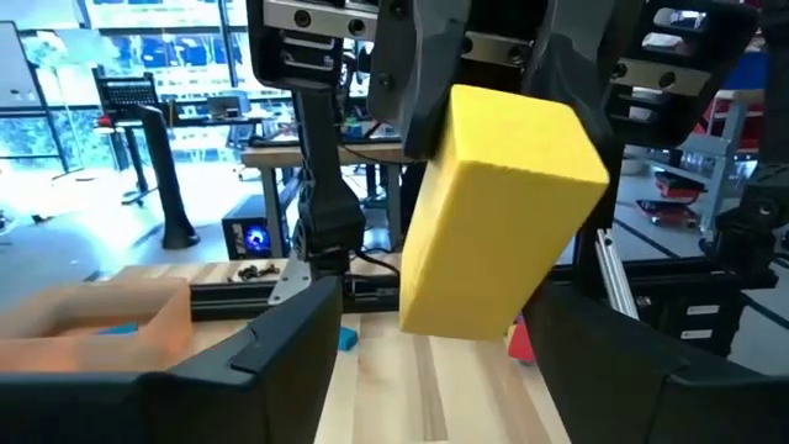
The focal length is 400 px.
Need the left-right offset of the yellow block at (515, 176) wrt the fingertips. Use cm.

About 1.2 cm to the right.

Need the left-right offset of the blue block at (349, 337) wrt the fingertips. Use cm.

About 7.0 cm to the left.

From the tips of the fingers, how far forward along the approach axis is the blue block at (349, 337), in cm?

30.9 cm ahead.

